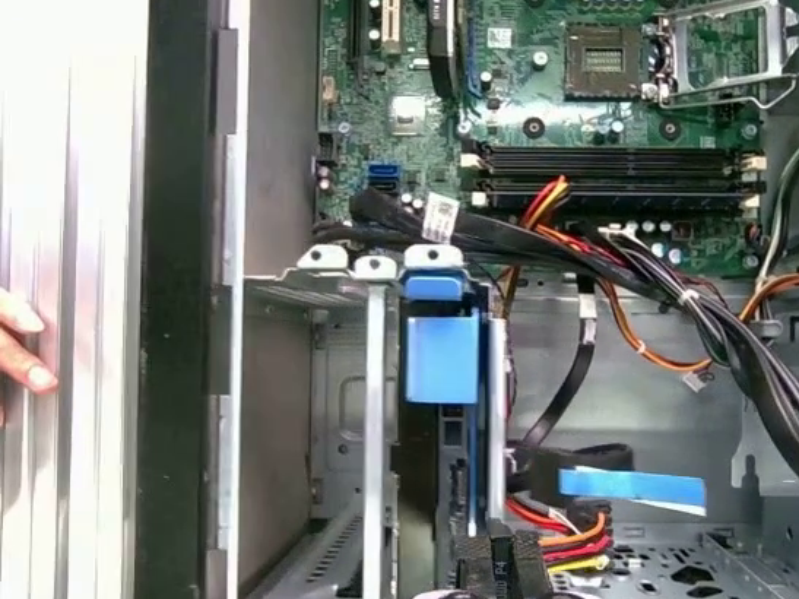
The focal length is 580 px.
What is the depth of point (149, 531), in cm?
16.0
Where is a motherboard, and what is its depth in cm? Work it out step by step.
Location: (472, 89)
Opposite edges: (319, 125), (760, 125)
Size in the image = 760 - 319 = 441 px
Physical size ≈ 24.2 cm
Distance = focal length · physical size / size in the image = 580 · 24.2 / 441 = 31.8 cm
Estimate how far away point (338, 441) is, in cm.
32.8
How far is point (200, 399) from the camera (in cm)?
16.1
